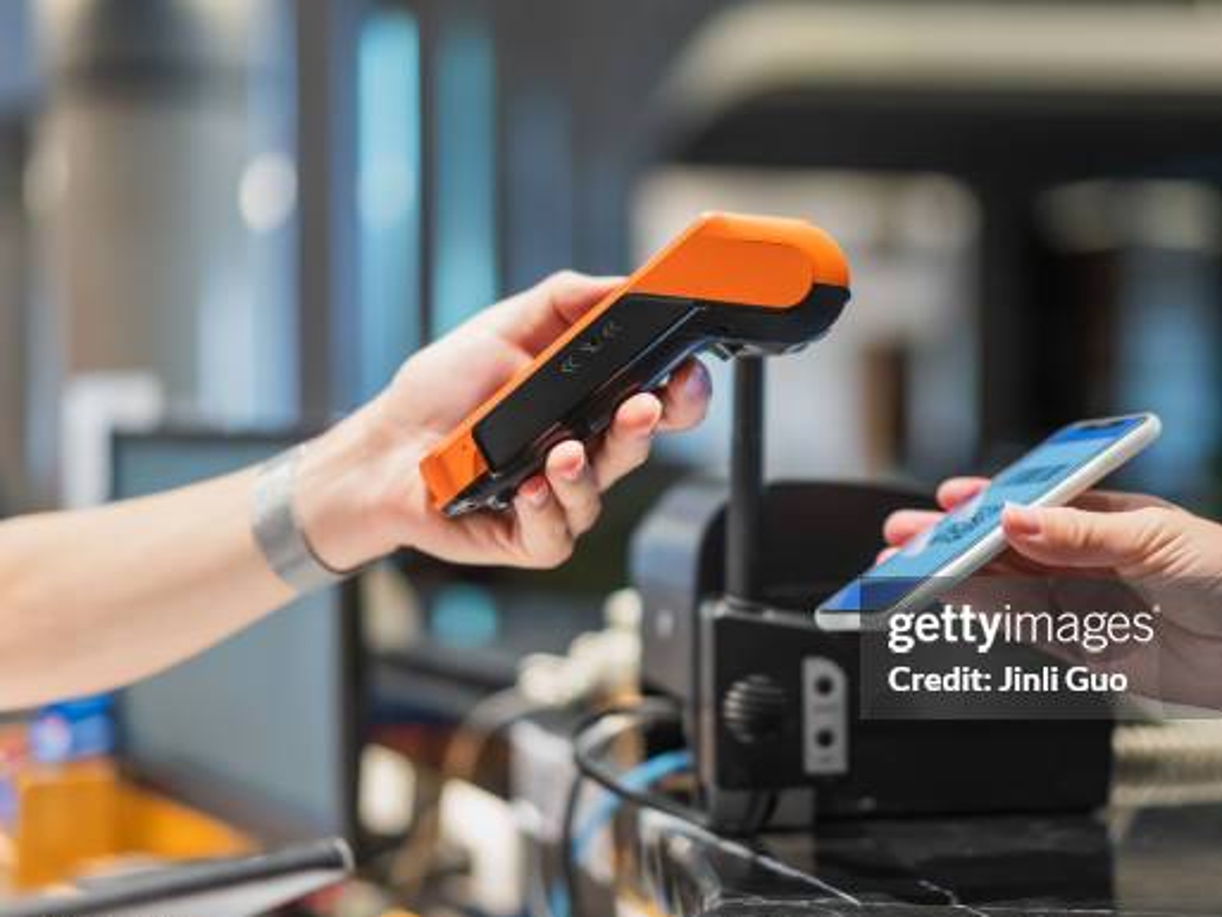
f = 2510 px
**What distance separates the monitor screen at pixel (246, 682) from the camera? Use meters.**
around 1.460 m

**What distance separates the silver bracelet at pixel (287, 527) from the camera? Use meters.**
around 1.121 m

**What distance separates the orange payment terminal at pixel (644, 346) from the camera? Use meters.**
around 0.962 m

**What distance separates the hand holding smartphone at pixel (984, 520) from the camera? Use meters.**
around 0.937 m

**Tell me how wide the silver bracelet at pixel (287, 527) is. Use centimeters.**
around 2.1 cm

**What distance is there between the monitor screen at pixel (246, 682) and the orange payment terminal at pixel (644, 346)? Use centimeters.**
around 58.1 cm

